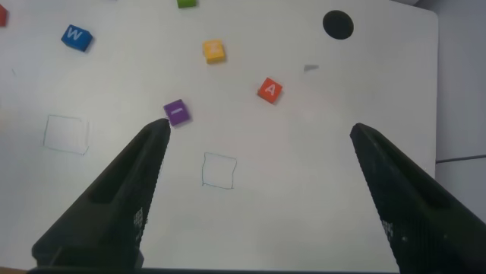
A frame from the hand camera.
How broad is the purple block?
~2.9cm
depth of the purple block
~36.6cm
